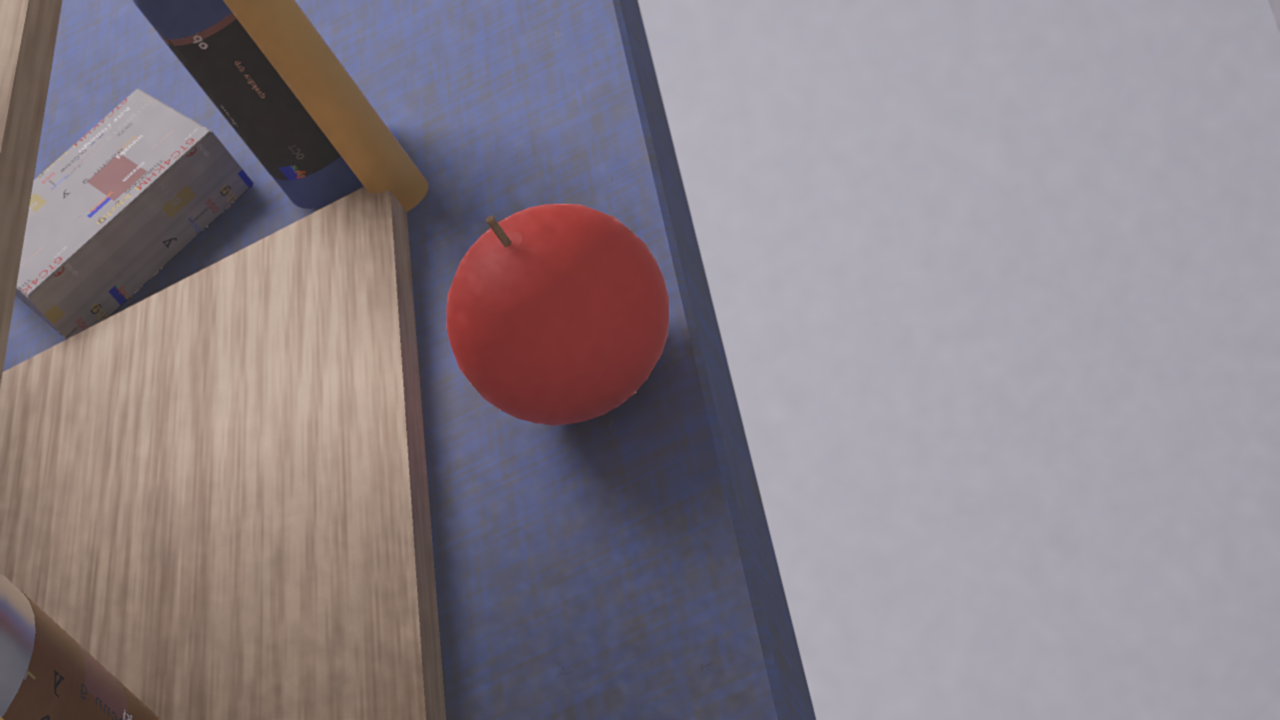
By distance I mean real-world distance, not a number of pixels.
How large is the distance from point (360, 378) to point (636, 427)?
0.106 meters

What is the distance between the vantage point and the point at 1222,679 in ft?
5.050

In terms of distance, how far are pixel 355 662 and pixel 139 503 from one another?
13.4 cm

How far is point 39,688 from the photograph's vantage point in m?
0.486

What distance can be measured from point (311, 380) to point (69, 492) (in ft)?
0.309

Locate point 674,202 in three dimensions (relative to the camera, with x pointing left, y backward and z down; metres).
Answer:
(-0.011, -0.684, -0.051)

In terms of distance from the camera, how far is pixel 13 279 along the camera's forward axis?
440 mm

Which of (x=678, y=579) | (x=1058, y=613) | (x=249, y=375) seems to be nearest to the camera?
(x=678, y=579)

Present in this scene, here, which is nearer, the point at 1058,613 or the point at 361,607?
the point at 361,607

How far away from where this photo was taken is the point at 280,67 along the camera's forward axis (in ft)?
2.276

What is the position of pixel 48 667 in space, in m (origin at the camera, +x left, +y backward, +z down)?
(0.139, -0.491, 0.072)

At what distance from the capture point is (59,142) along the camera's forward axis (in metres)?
0.902

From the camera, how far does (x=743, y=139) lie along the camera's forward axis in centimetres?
227.2

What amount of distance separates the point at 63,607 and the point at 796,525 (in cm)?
123.8

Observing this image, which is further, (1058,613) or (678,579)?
(1058,613)

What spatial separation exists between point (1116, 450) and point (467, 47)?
106.4 cm

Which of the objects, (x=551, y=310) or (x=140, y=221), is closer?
(x=551, y=310)

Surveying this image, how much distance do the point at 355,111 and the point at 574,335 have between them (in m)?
0.176

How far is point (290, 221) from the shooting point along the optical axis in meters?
0.767

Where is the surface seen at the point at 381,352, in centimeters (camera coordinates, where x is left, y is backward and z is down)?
(8.2, -66.4, -0.2)

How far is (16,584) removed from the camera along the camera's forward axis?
2.204 feet

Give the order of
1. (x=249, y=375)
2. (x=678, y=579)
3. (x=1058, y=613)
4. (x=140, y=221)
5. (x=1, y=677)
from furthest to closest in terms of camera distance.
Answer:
(x=1058, y=613)
(x=140, y=221)
(x=249, y=375)
(x=678, y=579)
(x=1, y=677)

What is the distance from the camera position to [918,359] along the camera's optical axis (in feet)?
6.284
